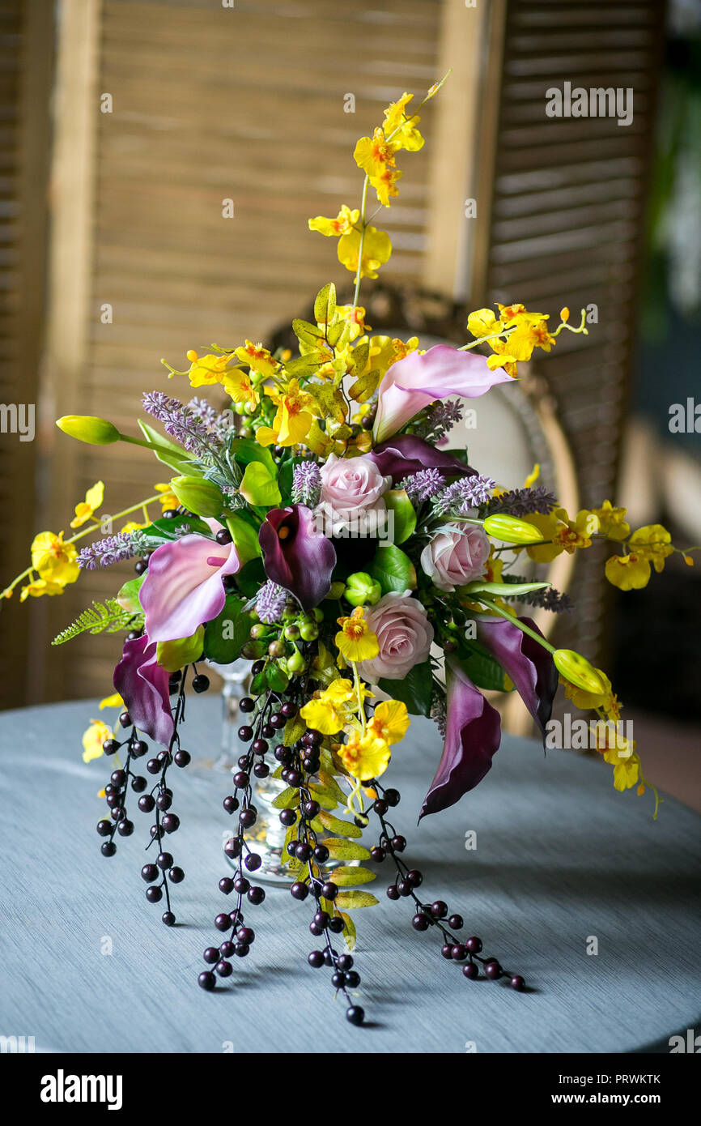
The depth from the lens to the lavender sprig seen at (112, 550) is 130 centimeters.
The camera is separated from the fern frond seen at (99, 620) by 133 centimeters.
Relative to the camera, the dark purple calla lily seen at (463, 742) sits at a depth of 126 centimeters.
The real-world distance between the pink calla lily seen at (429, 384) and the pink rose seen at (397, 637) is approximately 20 centimeters.
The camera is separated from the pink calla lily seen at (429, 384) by 131 centimeters.
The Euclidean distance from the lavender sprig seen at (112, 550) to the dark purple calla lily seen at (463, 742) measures 30 centimeters.
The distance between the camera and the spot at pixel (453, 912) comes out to 138 centimeters.
